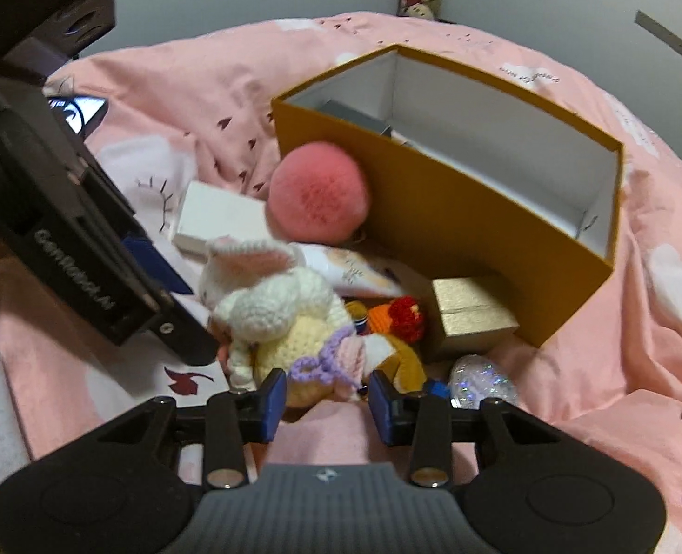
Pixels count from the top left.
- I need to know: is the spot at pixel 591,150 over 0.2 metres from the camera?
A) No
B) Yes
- B
